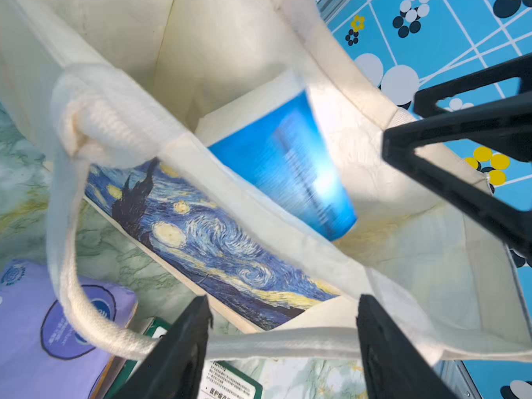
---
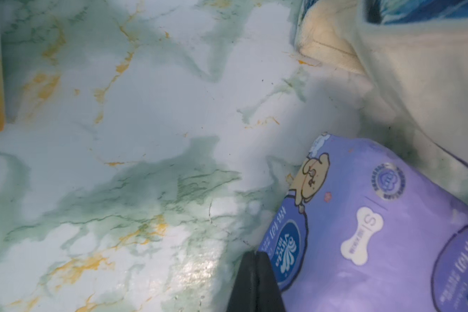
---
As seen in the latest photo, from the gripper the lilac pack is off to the right.
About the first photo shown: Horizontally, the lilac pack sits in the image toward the left.
